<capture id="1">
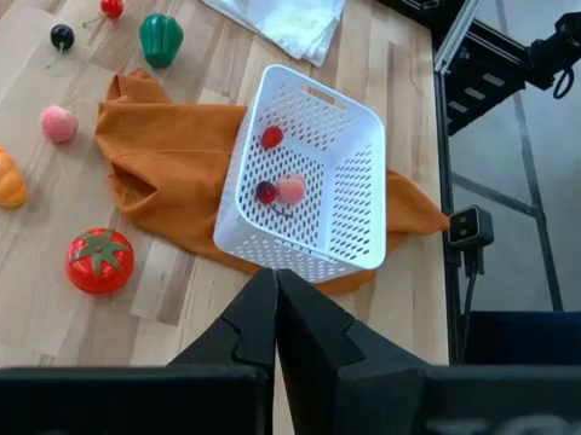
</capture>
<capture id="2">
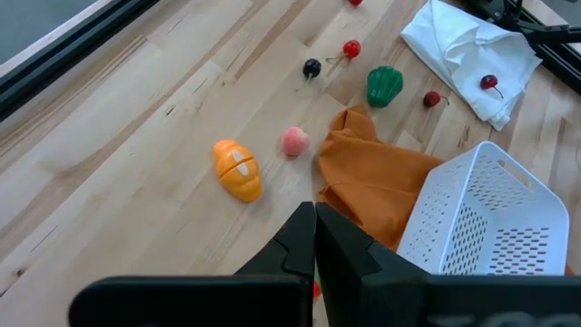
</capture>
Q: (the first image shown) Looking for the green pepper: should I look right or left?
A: left
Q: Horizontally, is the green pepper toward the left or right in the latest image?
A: right
